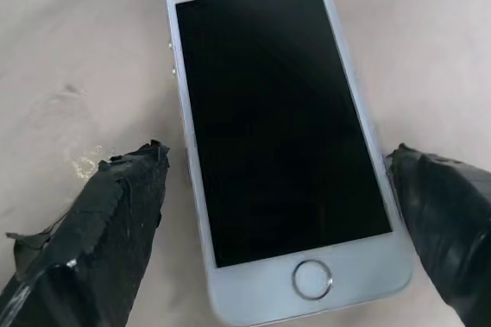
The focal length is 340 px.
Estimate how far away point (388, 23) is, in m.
0.121
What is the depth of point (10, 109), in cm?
12.2
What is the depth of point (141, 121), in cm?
11.6
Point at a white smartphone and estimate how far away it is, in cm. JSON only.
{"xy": [302, 233], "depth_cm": 9.3}
